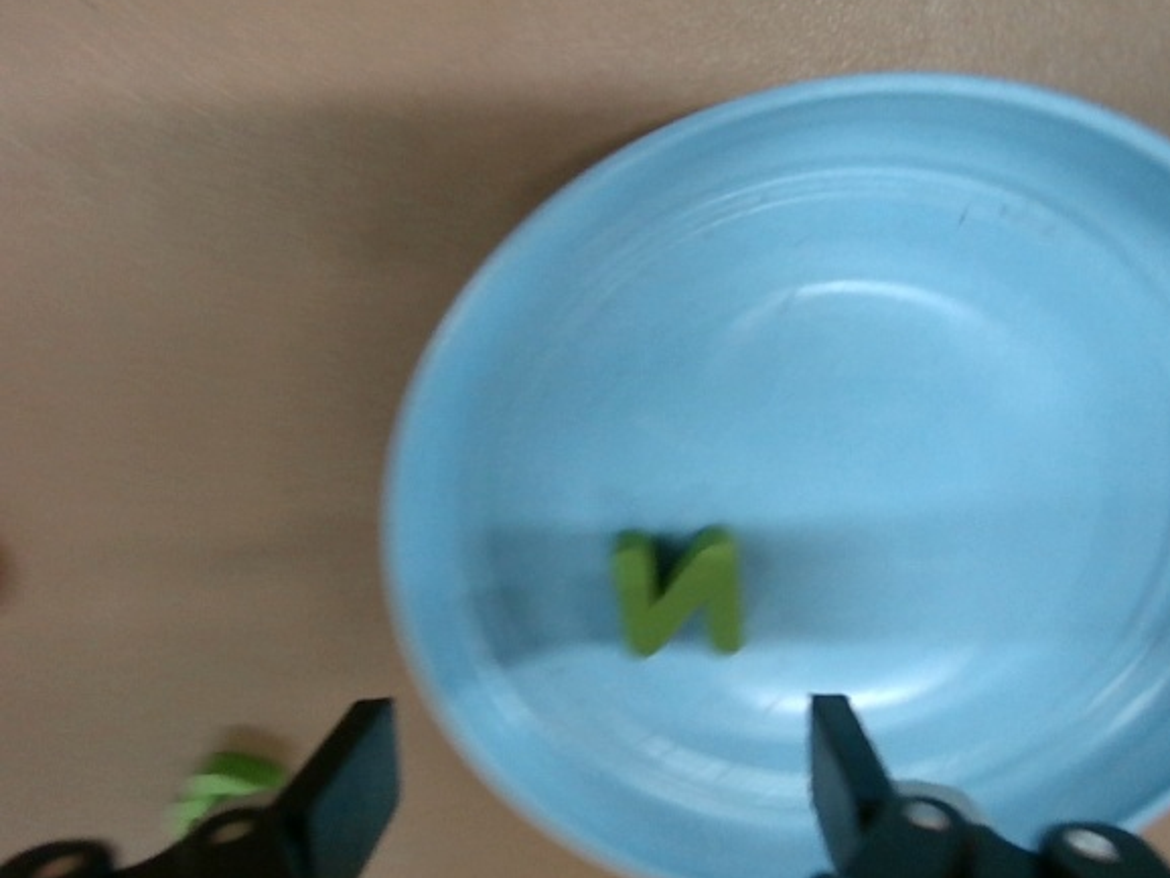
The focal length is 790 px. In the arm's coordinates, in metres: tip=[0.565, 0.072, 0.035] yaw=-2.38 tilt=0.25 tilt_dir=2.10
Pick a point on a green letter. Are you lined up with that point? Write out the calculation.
Green letter: at (704, 580)
Going straight down, the gripper lands at: (616, 622)
Offset right in the picture ~ 0.022 m
Offset up in the picture ~ 0.017 m
Picture right, in the arm's axes = (cos(yaw), sin(yaw)) = (cos(-2.38), sin(-2.38)) = (-0.724, -0.690)
Picture up, in the arm's axes = (-sin(yaw), cos(yaw)) = (0.690, -0.724)
Move = offset right * picture right + offset up * picture up = 0.022 * (-0.724, -0.690) + 0.017 * (0.690, -0.724) = (-0.004, -0.027) m
New position = tip + move = (0.565, 0.072) + (-0.004, -0.027) = (0.561, 0.045) m
Distance to move = sqrt((-0.004)**2 + (-0.027)**2) = 0.027 m
Lined up (within 0.02 m)? 0.027 >= 0.02, so no
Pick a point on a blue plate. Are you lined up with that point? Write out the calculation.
Blue plate: at (943, 335)
Going straight down, the gripper lands at: (616, 622)
Offset right in the picture ~ 0.073 m
Offset up in the picture ~ 0.073 m
Picture right, in the arm's axes = (cos(yaw), sin(yaw)) = (cos(-2.38), sin(-2.38)) = (-0.724, -0.690)
Picture up, in the arm's axes = (-sin(yaw), cos(yaw)) = (0.690, -0.724)
Move = offset right * picture right + offset up * picture up = 0.073 * (-0.724, -0.690) + 0.073 * (0.690, -0.724) = (-0.002, -0.103) m
New position = tip + move = (0.565, 0.072) + (-0.002, -0.103) = (0.563, -0.031) m
Distance to move = sqrt((-0.002)**2 + (-0.103)**2) = 0.103 m
Lined up (within 0.02 m)? 0.103 >= 0.02, so no
